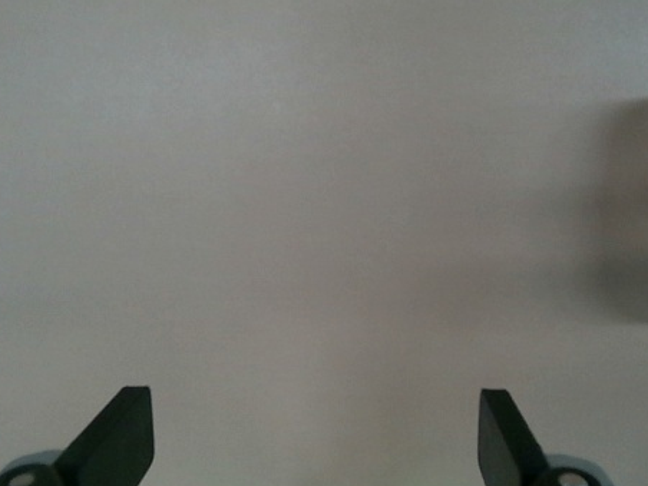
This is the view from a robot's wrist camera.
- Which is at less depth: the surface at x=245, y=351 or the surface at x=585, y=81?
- the surface at x=585, y=81
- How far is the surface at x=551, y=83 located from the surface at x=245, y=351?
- 469 millimeters
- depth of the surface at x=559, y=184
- 610 millimeters
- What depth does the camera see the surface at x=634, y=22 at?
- 567 millimeters
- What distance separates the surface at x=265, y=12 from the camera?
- 599 millimeters
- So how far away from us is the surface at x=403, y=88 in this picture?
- 603 millimeters
